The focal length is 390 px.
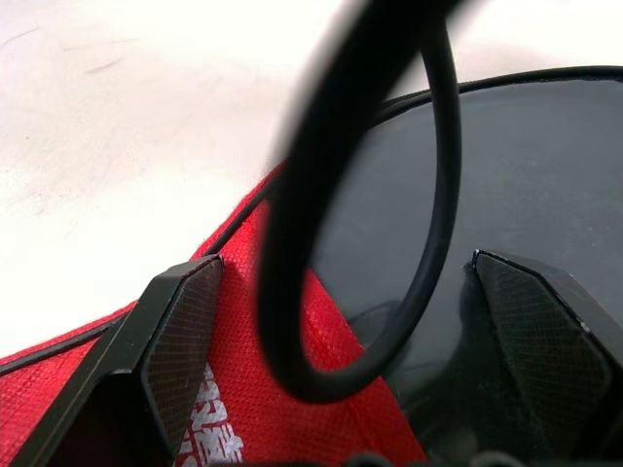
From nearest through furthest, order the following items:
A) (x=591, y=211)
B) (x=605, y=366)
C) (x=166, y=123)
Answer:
1. (x=605, y=366)
2. (x=591, y=211)
3. (x=166, y=123)

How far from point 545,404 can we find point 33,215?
0.162 metres

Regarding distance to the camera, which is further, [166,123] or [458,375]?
[166,123]

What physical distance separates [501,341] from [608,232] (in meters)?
0.056

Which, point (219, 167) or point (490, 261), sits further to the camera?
point (219, 167)

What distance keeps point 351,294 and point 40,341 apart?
0.287ft

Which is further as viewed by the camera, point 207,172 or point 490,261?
point 207,172

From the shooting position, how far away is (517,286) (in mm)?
81

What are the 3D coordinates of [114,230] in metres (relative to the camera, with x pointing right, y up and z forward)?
(-0.066, 0.001, 0.132)

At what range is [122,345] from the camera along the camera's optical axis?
63 mm

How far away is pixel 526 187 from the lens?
0.120 metres

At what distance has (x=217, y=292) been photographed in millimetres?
98

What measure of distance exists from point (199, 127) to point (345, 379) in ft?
0.410

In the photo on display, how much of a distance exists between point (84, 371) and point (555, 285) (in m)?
0.084

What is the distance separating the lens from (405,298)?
0.095m

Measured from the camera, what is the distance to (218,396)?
0.086 meters

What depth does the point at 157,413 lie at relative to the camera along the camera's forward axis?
6.3 centimetres

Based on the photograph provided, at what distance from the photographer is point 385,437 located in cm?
7.7

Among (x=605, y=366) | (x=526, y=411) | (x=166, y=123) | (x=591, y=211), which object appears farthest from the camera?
(x=166, y=123)

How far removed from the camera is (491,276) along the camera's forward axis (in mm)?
90

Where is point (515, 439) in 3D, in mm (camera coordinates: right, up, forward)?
(44, -43, 79)

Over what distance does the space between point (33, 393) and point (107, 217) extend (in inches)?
2.51

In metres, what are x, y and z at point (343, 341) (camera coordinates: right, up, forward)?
(0.009, -0.026, 0.093)
